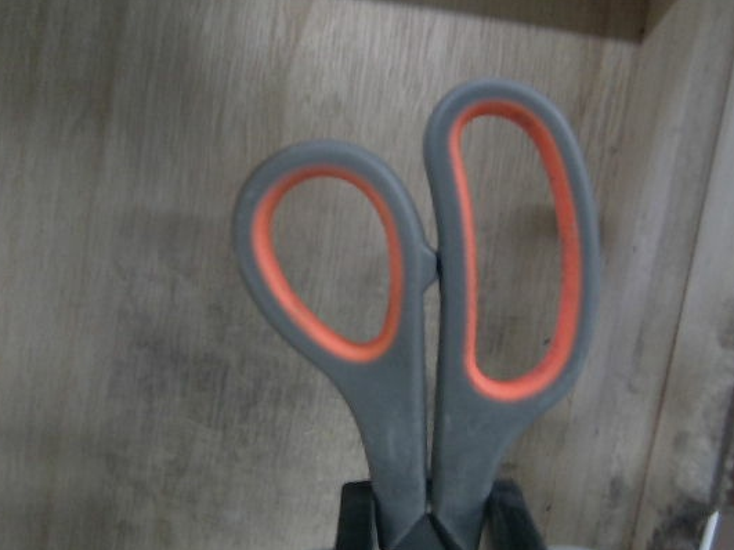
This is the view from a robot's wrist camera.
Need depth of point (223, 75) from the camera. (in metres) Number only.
0.19
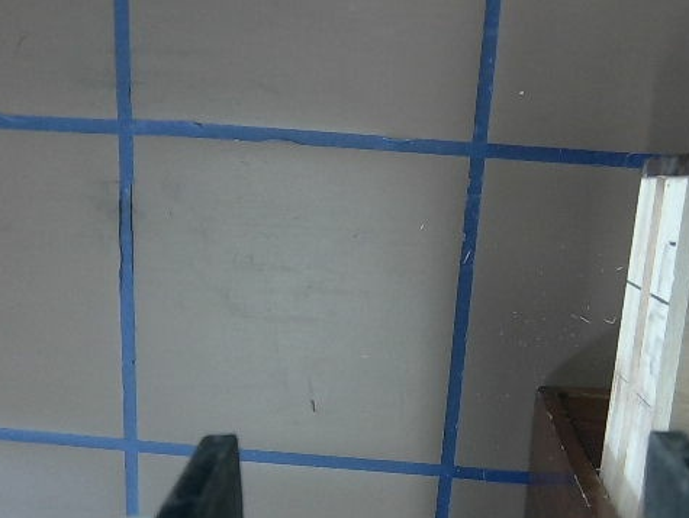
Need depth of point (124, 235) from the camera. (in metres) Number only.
0.49
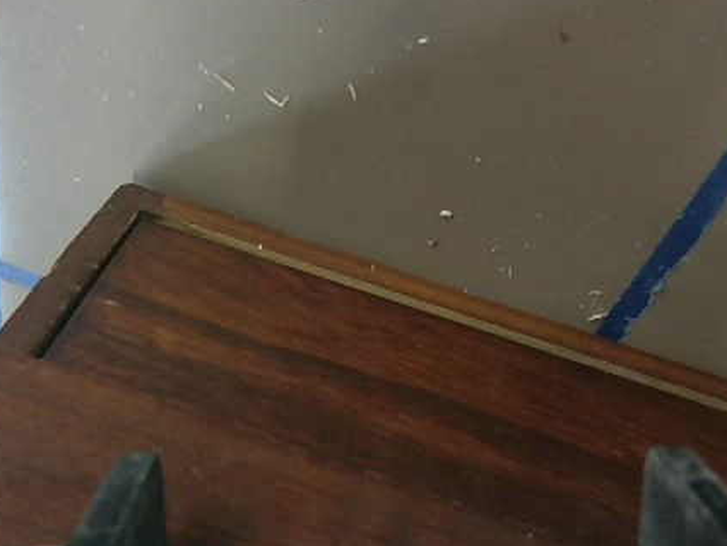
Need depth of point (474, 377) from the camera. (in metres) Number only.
0.26
